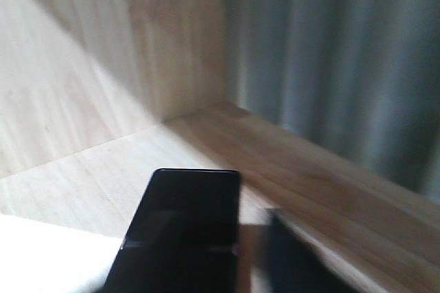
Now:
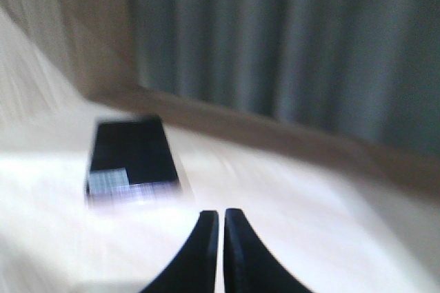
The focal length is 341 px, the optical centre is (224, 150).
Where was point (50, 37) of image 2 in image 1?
[113, 47]
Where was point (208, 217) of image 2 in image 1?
on the gripper
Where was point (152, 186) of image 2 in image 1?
out of view
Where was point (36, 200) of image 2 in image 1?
out of view
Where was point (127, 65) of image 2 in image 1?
[219, 75]
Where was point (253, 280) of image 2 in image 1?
on the gripper
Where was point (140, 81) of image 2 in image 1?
[233, 96]
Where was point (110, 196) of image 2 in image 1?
out of view
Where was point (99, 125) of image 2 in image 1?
[156, 178]
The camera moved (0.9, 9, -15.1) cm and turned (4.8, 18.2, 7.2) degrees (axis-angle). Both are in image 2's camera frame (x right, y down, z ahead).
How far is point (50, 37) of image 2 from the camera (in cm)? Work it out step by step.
Same point in image 1: (113, 47)
Lens distortion: small
With the camera's turn undone = (113, 47) rotated by (-4.8, -18.2, -7.2) degrees = (-35, 86)
Shift in x = -35 - 50 = -85 px
Pixels from centre = -35 - 224 = -259 px
Depth = (focal length * move right - pixels from centre * move ahead) / shift = (341 * 0.9 - (-259) * (-15.1)) / (-85) = (306.9 - 3910.9) / (-85) = -3604 / (-85) = 42.4 cm
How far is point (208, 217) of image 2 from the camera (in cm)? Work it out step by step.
Same point in image 1: it moves with the camera, so can't triangulate
Estimated depth: about 10.7 cm
